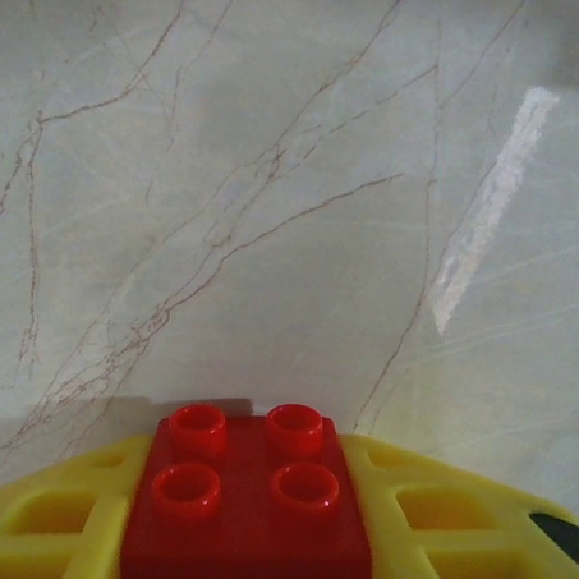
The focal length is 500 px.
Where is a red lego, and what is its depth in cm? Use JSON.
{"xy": [246, 496], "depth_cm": 7.1}
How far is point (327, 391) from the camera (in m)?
0.089
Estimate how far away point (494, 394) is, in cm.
8.7
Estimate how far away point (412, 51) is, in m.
0.073
